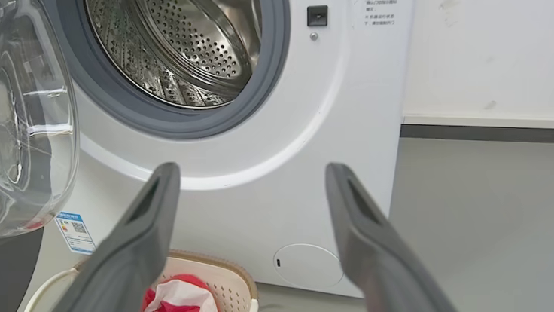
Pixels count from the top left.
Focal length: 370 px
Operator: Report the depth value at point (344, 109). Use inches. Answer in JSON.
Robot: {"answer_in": 17.5}
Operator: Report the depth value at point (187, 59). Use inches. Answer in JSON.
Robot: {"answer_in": 34.2}
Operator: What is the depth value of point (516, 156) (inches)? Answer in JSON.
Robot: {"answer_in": 39.1}
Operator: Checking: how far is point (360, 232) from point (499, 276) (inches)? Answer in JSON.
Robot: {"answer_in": 29.1}
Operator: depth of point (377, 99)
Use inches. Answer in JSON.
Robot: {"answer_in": 16.9}
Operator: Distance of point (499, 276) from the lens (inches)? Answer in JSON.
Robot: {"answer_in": 27.1}
